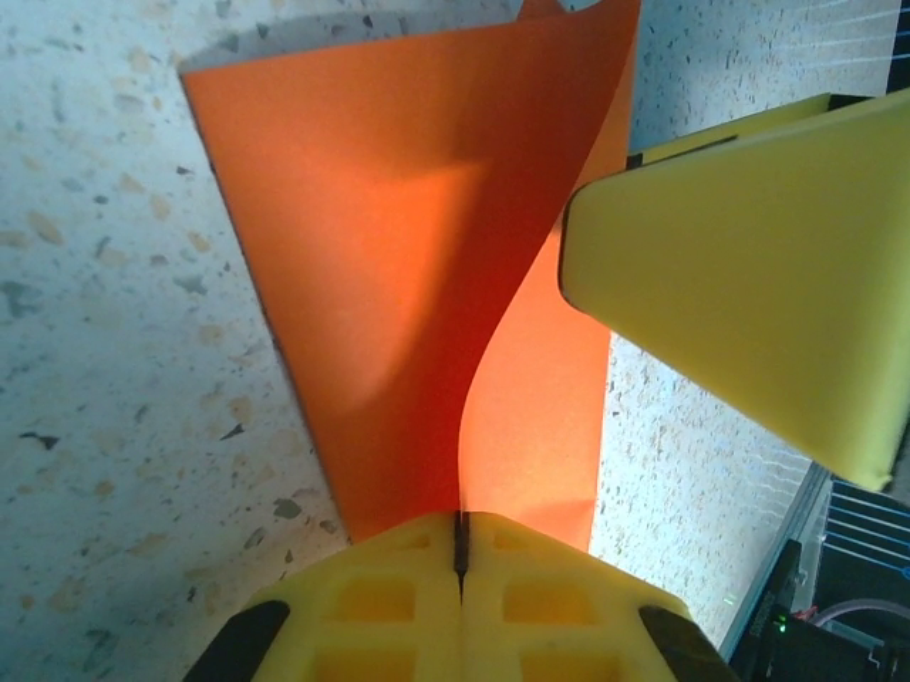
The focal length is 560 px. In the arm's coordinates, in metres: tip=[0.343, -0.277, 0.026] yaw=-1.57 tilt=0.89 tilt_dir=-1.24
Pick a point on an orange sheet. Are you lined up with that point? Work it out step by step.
Orange sheet: at (400, 174)
Going straight down, the gripper lands at: (417, 521)
Offset right in the image ≈ -0.004 m
Offset up in the image ≈ 0.060 m
Image right, in the arm's axes = (cos(yaw), sin(yaw)) = (cos(-1.57), sin(-1.57)) = (0.001, -1.000)
Image up, in the arm's axes = (-sin(yaw), cos(yaw)) = (1.000, 0.001)
Move = offset right * image right + offset up * image up = -0.004 * (0.001, -1.000) + 0.060 * (1.000, 0.001) = (0.060, 0.004) m
New position = tip + move = (0.343, -0.277) + (0.060, 0.004) = (0.403, -0.273) m
Length of the move = sqrt(0.060^2 + 0.004^2) = 0.060 m
Lined up (within 0.02 m)? 0.060 >= 0.02, so no
